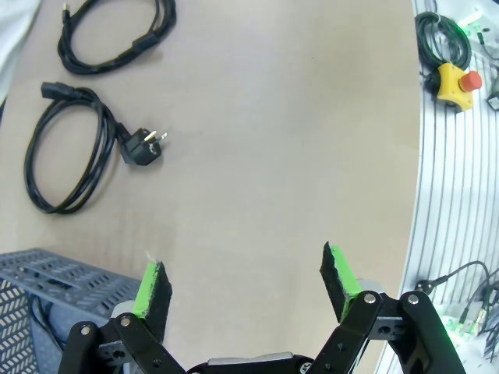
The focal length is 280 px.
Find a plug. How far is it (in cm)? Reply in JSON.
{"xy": [141, 148], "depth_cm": 27.8}
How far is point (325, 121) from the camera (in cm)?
31.5
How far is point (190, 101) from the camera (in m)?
0.309
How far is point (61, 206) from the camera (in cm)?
28.5
